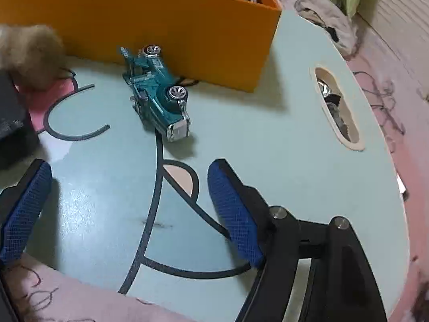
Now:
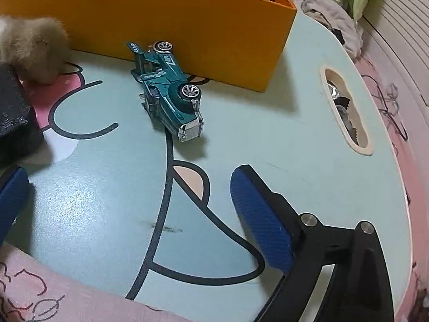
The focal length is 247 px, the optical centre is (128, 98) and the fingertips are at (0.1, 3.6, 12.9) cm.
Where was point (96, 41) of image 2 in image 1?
[89, 47]
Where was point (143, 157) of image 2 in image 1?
[134, 157]
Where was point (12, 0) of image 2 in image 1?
[7, 8]
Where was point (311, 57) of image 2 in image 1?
[303, 57]
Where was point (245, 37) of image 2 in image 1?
[231, 40]
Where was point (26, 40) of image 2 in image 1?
[21, 47]
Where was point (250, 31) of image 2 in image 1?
[235, 34]
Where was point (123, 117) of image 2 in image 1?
[115, 119]
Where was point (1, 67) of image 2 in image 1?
out of view
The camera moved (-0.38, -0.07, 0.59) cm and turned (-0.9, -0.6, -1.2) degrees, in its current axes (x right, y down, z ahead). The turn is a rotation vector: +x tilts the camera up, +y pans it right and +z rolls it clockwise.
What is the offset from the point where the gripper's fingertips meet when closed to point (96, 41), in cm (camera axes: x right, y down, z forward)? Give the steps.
Match in image 1: (89, 47)
Lens distortion: small
Corrected for the turn = (89, 47) rotated by (0.9, 0.6, 1.2) degrees = (93, 42)
Shift in x = 93 − 96 = -3 px, too small to triangulate
Depth ≈ 17.9 cm
Right of the camera = (x − centre x) × depth / focal length = (96 − 128) × 17.9 / 247 = -2.3 cm
Down from the camera = (y − centre y) × depth / focal length = (41 − 98) × 17.9 / 247 = -4.1 cm
Offset = (right, down, depth) − fingertips = (-2.3, -4.1, 17.9) − (0.1, 3.6, 12.9) = (-2.4, -7.7, 5.0) cm
Between the fingers? no
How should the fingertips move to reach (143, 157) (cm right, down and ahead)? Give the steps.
Match in image 1: (134, 157)
Lens distortion: small
Corrected for the turn = (134, 157) rotated by (0.9, 0.6, 1.2) degrees = (135, 153)
Shift in x = 135 − 143 = -8 px, too small to triangulate
Depth ≈ 12.6 cm
Right of the camera = (x − centre x) × depth / focal length = (143 − 128) × 12.6 / 247 = 0.8 cm
Down from the camera = (y − centre y) × depth / focal length = (157 − 98) × 12.6 / 247 = 3.0 cm
Offset = (right, down, depth) − fingertips = (0.8, 3.0, 12.6) − (0.1, 3.6, 12.9) = (0.7, -0.6, -0.3) cm
Between the fingers? yes
